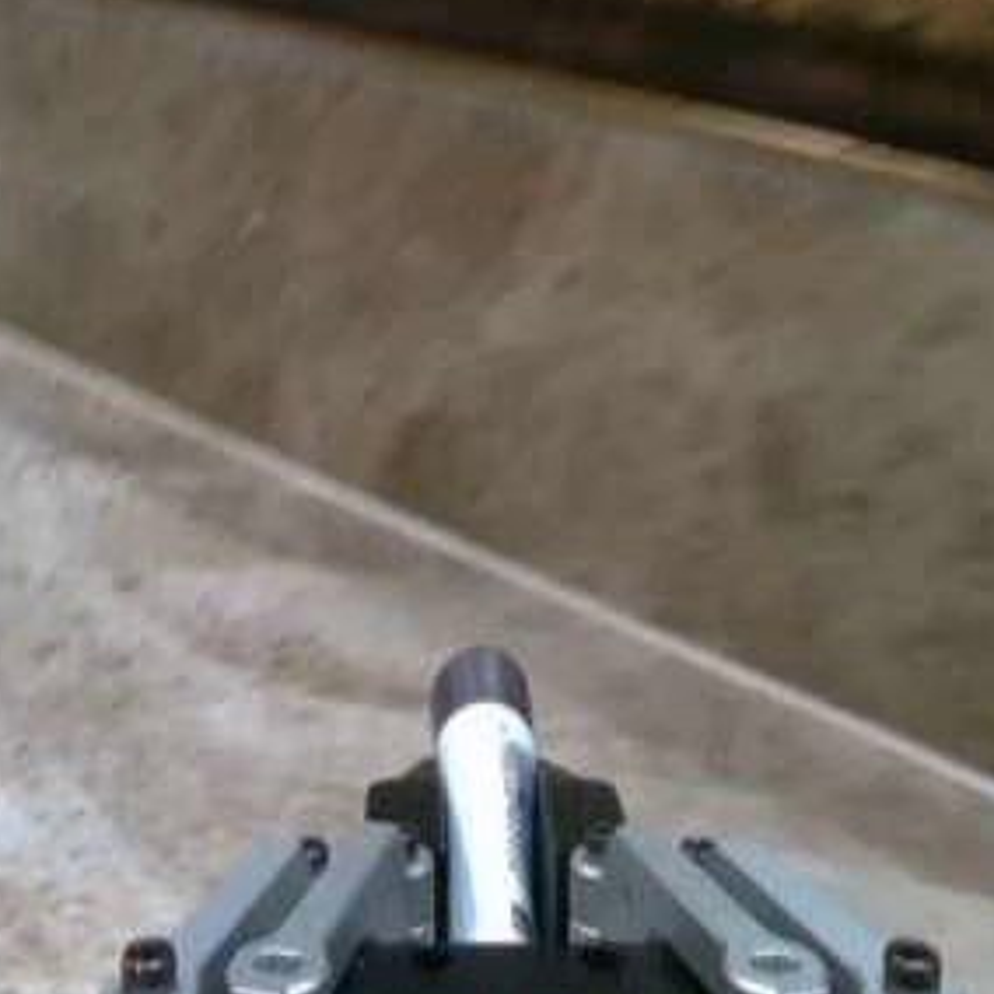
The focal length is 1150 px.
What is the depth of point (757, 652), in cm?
36.7
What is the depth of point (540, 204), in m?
0.379
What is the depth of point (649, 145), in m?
0.356
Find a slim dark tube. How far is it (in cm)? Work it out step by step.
Location: (484, 813)
Opposite edges: (437, 800), (538, 793)
Span in the image = √((538 - 437)² + (800 - 793)²) = 101 px
Real span ≈ 1.7 cm
Depth = focal length × real span / span in the image = 1150 × 1.7 / 101 = 19.4 cm
